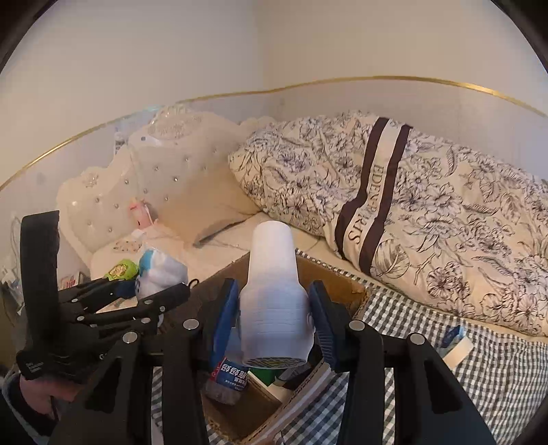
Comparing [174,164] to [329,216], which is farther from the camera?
[174,164]

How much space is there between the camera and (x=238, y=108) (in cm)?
125.0

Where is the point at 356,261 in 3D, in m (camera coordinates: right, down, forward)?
(0.199, 0.076, 0.480)

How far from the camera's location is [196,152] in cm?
106.5

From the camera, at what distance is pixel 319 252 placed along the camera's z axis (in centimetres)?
59.9

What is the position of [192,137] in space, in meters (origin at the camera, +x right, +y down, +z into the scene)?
(-0.449, -0.515, 1.040)

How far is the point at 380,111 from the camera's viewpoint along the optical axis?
35.96 inches

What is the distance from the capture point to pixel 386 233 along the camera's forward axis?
18.20 inches

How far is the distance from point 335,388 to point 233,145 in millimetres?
1255

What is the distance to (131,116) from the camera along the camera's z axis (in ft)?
2.677

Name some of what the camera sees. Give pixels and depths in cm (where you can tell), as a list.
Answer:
- plush (159, 270): 18.5 cm
- box (339, 282): 30.5 cm
- small tube (454, 342)

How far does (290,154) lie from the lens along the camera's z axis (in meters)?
0.727

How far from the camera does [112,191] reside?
0.786m

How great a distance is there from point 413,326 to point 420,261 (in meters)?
0.142

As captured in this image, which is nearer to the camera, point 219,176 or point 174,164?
point 219,176

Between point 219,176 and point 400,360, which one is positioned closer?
point 400,360

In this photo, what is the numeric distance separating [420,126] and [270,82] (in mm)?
1126

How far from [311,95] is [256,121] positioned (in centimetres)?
42.2
